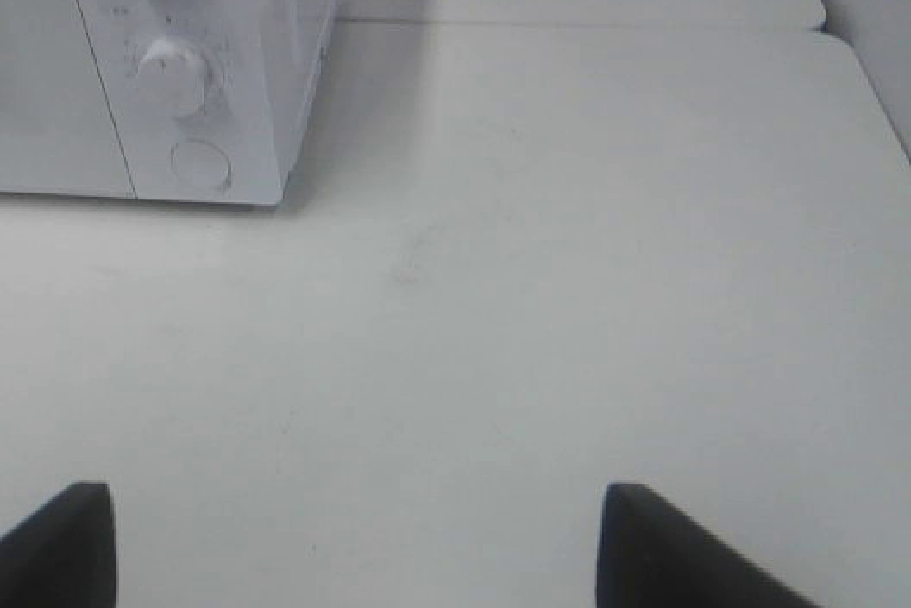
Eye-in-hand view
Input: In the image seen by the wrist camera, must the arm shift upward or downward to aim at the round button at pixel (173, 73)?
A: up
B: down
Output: A: up
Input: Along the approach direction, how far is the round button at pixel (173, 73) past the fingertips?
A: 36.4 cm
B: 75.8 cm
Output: A: 36.4 cm
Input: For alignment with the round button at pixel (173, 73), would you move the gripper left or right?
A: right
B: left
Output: B: left
